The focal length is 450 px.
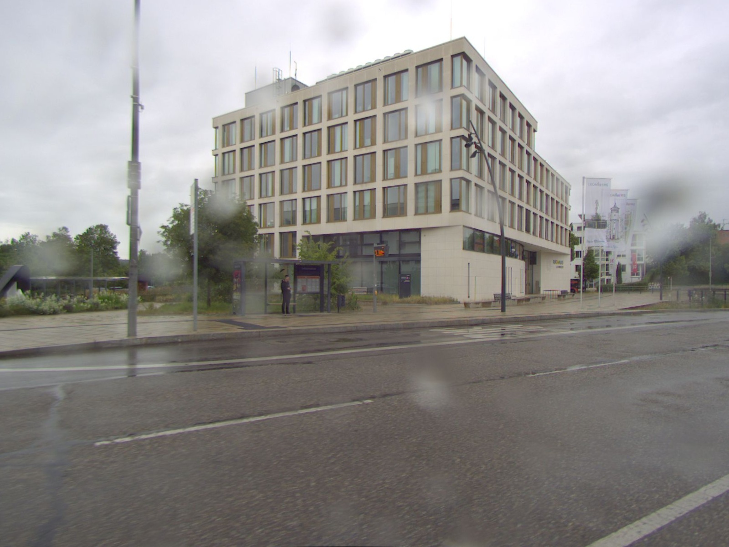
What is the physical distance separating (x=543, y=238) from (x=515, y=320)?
50.6 meters

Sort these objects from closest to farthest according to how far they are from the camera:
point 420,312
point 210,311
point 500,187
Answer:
point 420,312 → point 210,311 → point 500,187

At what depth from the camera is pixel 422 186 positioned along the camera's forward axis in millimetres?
38809

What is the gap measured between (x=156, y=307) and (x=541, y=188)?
53.4 m

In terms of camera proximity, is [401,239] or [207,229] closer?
[207,229]

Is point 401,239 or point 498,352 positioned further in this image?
point 401,239

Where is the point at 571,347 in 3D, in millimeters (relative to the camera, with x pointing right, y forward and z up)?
(4390, 9727, -1516)

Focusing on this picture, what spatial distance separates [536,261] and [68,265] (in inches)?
2385

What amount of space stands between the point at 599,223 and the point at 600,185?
2.21 m

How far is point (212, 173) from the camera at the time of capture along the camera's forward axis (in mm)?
54157

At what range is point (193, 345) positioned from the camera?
10391 millimetres

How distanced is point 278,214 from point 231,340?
38656mm

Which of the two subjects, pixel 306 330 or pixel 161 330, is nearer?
pixel 161 330

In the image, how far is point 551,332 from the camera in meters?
12.1

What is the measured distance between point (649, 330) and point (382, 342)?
26.4 ft

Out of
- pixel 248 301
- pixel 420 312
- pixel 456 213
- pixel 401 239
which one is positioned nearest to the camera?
pixel 420 312

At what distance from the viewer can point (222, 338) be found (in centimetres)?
1070

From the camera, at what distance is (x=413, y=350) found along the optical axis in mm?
8902

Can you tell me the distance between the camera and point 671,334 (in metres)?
11.9

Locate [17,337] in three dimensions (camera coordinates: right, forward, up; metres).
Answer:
(-7.96, 9.97, -1.41)

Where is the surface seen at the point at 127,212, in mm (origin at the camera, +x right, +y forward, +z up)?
(-5544, 10258, 1361)

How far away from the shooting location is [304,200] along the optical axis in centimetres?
4647

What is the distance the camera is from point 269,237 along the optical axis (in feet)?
161
